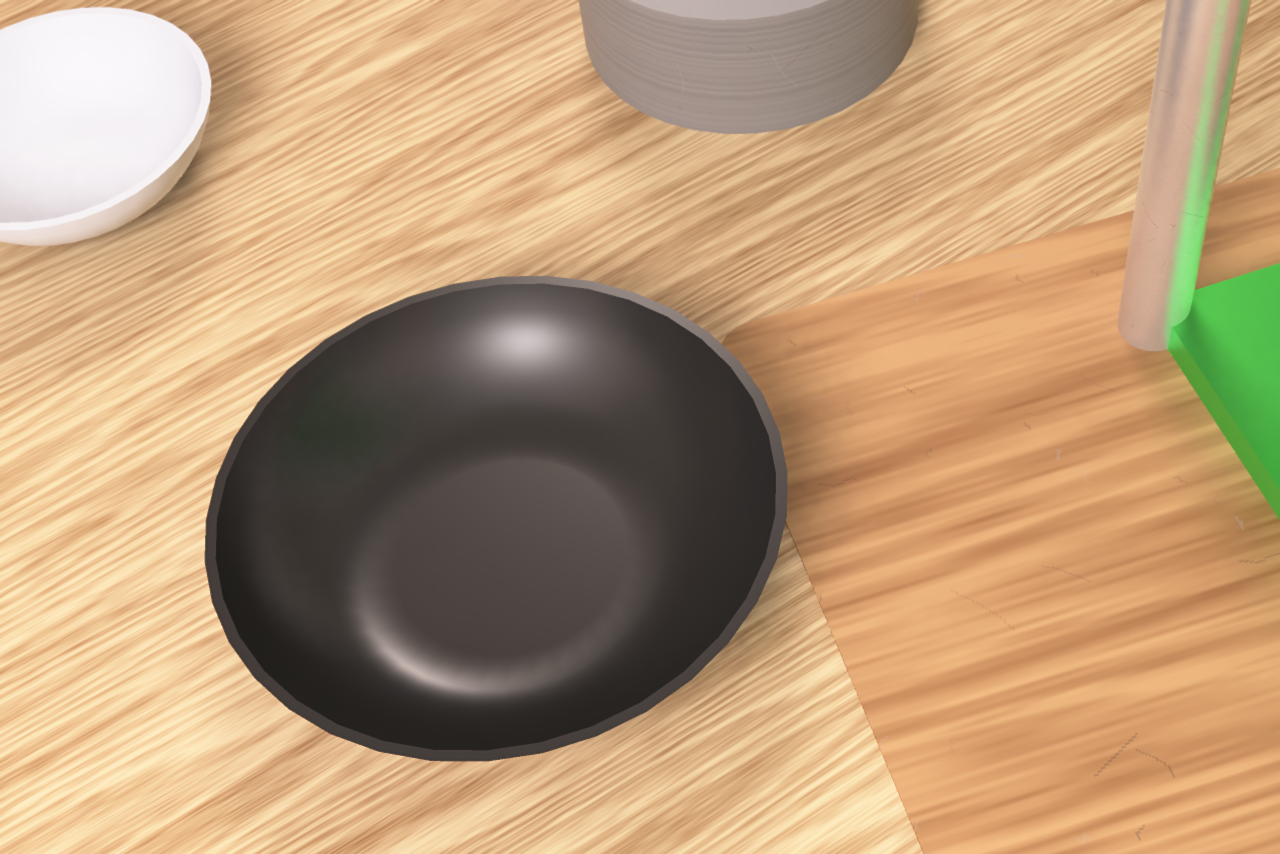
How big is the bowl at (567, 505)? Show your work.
Actual size ~ 15.3 cm
Edges: (206, 571), (785, 466)
Apparent size = sqrt((785 - 206)**2 + (571 - 466)**2) = 588 px
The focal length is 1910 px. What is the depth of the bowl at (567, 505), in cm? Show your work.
Depth = focal length * actual size / apparent size = 1910 * 15.3 / 588 = 49.7 cm
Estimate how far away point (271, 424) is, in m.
0.528
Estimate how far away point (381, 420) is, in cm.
54.5
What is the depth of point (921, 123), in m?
0.612
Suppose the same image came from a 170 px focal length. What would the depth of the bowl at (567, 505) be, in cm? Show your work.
Depth = focal length * actual size / apparent size = 170 * 15.3 / 588 = 4.4 cm
